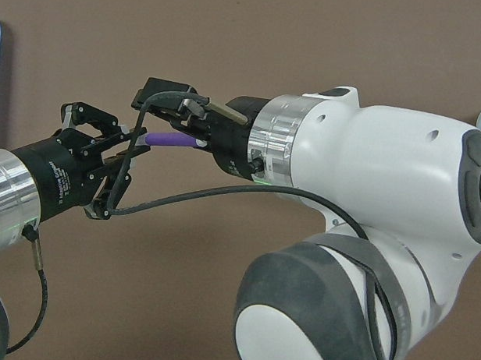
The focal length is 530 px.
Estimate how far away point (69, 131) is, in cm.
55.4
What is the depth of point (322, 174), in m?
0.386
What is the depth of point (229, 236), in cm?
85.1
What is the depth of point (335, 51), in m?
0.895
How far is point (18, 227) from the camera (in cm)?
46.9
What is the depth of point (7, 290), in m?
0.826
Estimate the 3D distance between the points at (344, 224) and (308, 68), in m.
0.512
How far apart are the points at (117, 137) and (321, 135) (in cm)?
28.7
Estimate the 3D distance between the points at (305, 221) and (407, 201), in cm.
53.1
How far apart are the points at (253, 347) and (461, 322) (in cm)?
63.8
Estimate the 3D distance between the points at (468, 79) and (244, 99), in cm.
55.9
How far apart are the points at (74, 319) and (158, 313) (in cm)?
13.0
